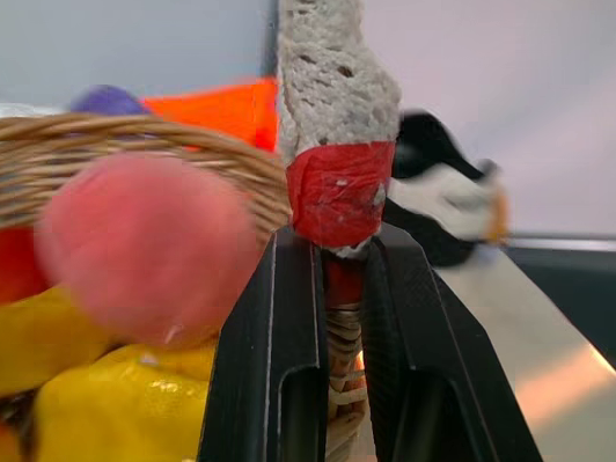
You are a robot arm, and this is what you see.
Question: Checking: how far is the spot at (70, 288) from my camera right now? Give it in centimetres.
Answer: 14 centimetres

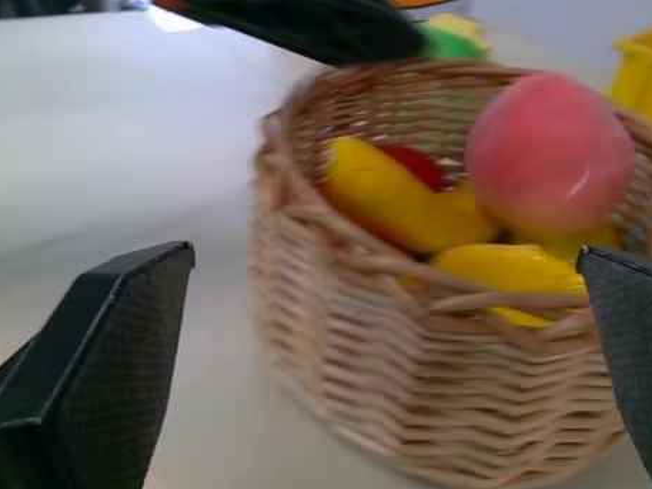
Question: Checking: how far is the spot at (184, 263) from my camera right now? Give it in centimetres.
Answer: 10 centimetres

